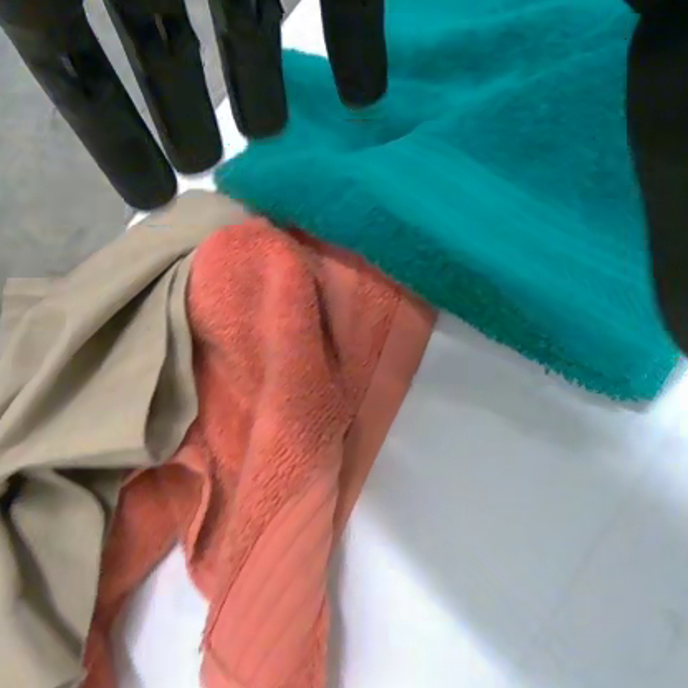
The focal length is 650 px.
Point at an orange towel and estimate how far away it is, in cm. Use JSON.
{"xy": [308, 344], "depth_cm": 26.2}
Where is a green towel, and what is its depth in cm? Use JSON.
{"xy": [482, 184], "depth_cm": 29.1}
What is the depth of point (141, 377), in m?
0.269
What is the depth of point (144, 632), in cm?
28.1
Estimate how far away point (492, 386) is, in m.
0.244
